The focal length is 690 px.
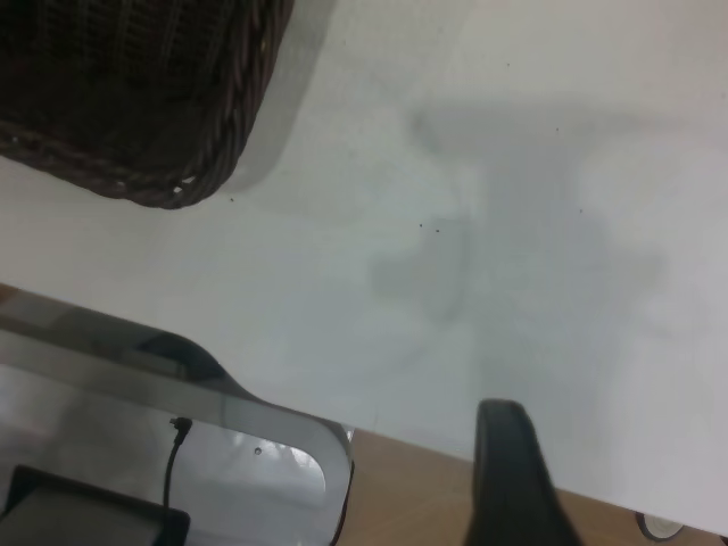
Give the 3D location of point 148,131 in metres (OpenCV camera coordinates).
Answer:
(-0.096, -0.068, 0.319)

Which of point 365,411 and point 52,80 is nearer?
point 52,80

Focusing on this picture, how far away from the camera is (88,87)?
13.48 inches

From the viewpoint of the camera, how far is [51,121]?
0.294 metres

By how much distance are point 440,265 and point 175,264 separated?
149 mm

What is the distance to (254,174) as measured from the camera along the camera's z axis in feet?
1.244

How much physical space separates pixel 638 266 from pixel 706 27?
12.6 centimetres

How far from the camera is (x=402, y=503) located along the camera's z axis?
4.443 feet

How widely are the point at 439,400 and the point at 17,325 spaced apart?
56.2 centimetres

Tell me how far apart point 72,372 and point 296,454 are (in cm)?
25.2

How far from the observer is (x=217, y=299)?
39.4cm

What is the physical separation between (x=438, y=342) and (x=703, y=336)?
145mm

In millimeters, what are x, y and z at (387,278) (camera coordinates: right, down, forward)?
(16, 0, 387)

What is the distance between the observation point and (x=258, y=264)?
38.9 cm

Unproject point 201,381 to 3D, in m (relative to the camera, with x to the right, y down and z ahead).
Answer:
(-0.171, 0.112, 0.759)

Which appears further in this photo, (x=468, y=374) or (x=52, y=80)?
(x=468, y=374)

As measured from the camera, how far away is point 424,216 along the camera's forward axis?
0.379m

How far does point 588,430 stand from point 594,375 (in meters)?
0.033

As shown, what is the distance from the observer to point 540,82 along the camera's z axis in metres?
0.362

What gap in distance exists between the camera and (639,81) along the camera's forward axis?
36.0 centimetres
